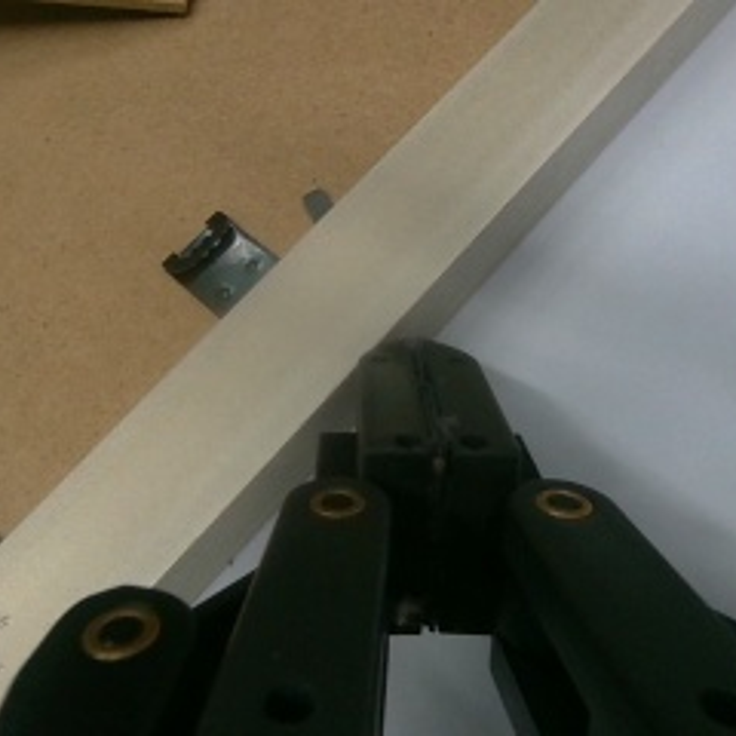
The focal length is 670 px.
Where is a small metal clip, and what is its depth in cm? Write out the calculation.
Pixel: (222, 265)
Edge pixels: (191, 291), (247, 235)
Span in pixels = sqrt((247 - 191)^2 + (291 - 235)^2) = 79 px
Actual span: about 1.8 cm
Distance from the camera = focal length * actual span / span in pixels = 670 * 1.8 / 79 = 15.3 cm
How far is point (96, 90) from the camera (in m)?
0.189
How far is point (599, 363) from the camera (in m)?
0.140
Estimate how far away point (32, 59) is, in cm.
19.8
